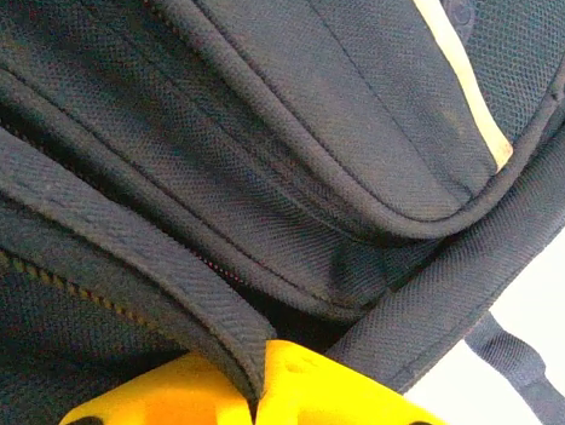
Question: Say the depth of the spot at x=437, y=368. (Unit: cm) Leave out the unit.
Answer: 21.8

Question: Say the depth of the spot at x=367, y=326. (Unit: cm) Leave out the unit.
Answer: 11.4

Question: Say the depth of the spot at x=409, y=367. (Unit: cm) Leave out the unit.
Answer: 11.2

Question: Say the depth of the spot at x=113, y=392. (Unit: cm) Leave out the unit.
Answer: 6.8

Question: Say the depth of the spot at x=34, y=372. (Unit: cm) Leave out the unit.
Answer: 7.5

